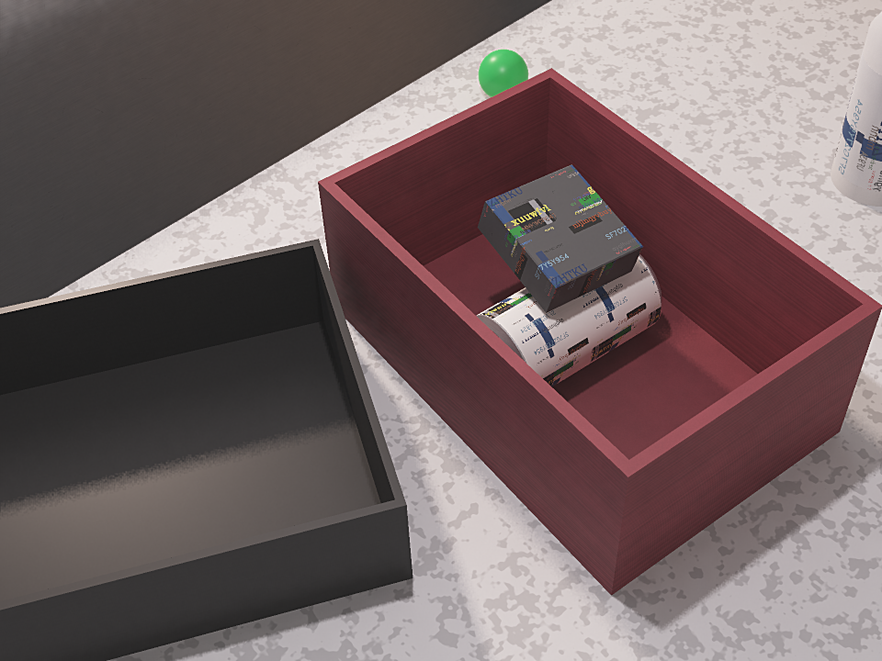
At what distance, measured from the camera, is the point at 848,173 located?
3.116ft

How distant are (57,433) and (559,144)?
0.410m

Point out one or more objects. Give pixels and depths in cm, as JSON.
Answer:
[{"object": "ball", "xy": [502, 72], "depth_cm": 102.6}]

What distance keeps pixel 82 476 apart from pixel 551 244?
33.8cm

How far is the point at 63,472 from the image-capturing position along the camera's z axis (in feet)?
2.629

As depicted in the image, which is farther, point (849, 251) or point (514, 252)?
point (849, 251)

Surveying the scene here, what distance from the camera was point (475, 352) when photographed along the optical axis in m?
0.730

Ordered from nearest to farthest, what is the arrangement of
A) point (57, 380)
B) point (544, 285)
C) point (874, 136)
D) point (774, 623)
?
point (774, 623) → point (544, 285) → point (57, 380) → point (874, 136)

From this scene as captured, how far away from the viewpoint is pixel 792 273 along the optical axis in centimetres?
76.2

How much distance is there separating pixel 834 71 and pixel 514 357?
535 millimetres

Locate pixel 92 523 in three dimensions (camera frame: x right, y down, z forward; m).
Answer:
(-0.219, 0.121, 0.774)

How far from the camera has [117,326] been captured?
833 millimetres

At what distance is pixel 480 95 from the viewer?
1.064 metres

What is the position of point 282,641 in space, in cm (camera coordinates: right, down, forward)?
(-9.2, 18.1, 71.9)

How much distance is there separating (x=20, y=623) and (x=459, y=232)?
42.3cm

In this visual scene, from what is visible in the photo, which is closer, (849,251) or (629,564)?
(629,564)

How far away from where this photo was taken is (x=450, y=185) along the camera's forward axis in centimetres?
88.4

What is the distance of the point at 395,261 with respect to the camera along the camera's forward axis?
0.765 m
